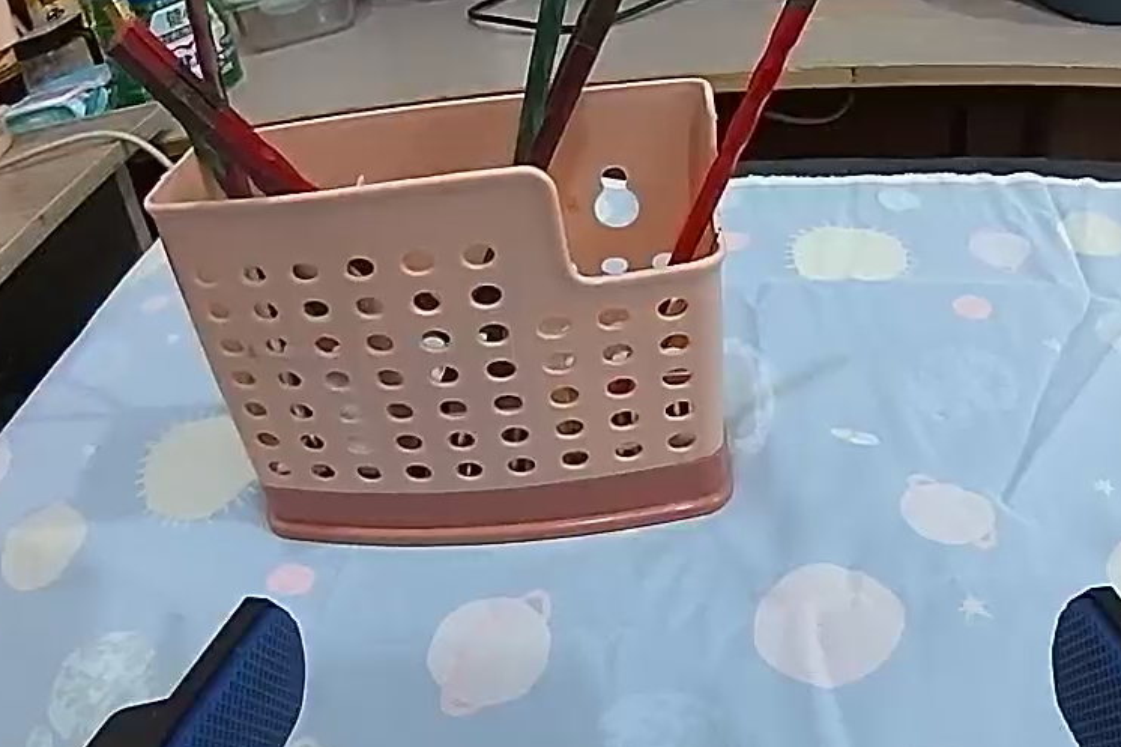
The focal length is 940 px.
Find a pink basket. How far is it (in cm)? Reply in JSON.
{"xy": [445, 344], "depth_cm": 29.0}
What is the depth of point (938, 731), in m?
0.257
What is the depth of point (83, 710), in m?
0.271
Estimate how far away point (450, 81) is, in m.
0.698
